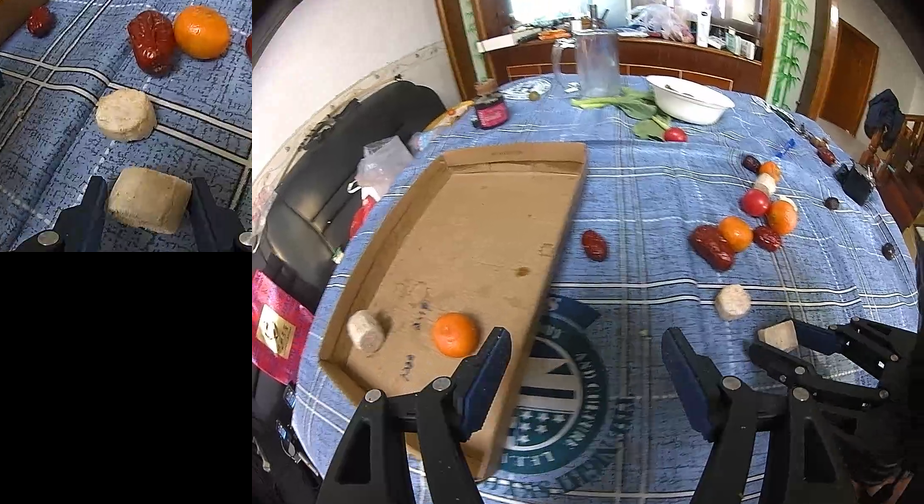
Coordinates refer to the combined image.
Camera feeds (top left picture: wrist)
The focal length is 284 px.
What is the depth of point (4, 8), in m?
0.20
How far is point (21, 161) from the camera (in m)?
0.15
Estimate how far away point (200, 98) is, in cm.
15.4
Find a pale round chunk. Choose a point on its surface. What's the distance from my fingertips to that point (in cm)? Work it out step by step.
Where the fingertips would meet: at (147, 188), depth ≈ 12.9 cm
Pale round chunk: at (126, 115), depth ≈ 13.7 cm
Forward = object depth − fingertip depth = 13.7 − 12.9 = 0.8 cm
Right of the fingertips ≈ -1.0 cm
Down from the fingertips ≈ -3.4 cm
Total distance = √(forward² + right² + down²) = √(0.8² + (-1.0)² + (-3.4)²) = 3.6 cm
